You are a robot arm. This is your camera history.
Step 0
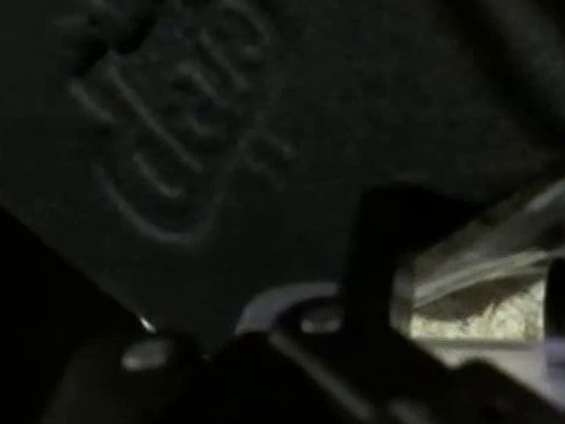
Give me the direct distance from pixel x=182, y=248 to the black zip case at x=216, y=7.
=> around 55 mm
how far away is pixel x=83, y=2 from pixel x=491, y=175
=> around 75 mm
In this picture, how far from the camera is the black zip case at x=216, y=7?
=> around 158 mm
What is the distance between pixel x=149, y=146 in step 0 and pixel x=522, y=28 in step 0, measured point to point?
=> around 75 mm
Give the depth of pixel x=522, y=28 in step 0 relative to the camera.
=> around 135 mm
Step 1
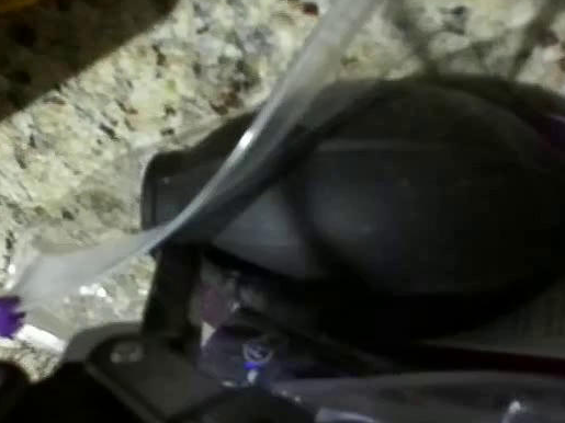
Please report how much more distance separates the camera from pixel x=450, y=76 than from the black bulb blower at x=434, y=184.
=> around 38 mm
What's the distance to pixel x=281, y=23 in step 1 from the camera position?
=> around 192 mm
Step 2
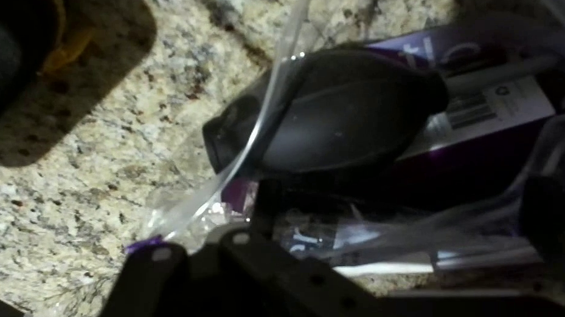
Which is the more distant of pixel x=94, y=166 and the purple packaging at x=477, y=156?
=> pixel x=94, y=166
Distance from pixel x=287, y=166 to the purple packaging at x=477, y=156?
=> around 71 mm
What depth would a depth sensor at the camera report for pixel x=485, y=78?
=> around 168 mm
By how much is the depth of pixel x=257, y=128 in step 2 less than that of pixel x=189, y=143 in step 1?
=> 64 mm
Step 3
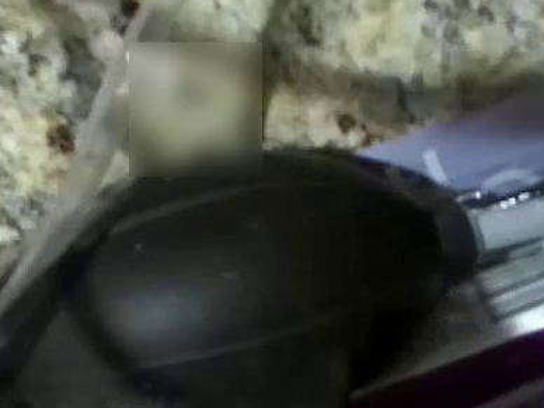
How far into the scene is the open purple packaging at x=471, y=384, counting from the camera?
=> around 169 mm
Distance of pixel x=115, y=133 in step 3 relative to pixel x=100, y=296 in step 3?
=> around 60 mm
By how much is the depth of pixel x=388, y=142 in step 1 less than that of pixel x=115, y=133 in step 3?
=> 71 mm
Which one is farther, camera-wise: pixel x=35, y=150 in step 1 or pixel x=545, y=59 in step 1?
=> pixel x=35, y=150 in step 1
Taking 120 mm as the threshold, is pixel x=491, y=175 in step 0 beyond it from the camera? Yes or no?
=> yes
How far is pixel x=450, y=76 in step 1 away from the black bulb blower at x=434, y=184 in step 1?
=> around 47 mm
